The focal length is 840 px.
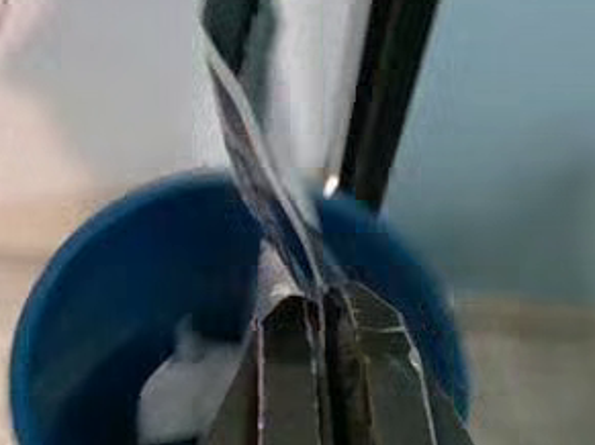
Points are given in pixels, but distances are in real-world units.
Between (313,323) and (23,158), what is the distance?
3.045 ft

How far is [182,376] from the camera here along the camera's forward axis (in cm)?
76.3

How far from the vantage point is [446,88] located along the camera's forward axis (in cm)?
55.7

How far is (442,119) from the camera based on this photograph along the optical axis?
589 millimetres

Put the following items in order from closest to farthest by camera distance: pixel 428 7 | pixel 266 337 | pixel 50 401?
pixel 266 337 → pixel 428 7 → pixel 50 401

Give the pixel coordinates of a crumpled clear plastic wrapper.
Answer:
[258, 133]

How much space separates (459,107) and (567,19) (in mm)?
101

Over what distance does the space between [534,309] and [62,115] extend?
583mm

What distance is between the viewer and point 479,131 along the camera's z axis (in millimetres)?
598

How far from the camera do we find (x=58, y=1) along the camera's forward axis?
1072 millimetres

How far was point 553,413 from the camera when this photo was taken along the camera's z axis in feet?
2.812

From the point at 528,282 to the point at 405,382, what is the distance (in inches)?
30.37

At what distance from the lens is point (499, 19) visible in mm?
498

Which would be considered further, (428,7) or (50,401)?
(50,401)

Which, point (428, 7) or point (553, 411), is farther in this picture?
point (553, 411)

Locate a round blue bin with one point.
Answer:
[117, 397]

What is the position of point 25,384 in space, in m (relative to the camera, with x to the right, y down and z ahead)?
(-0.175, 0.105, 0.525)

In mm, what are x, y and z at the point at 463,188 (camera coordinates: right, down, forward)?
(131, -27, 664)

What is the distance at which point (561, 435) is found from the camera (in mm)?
848
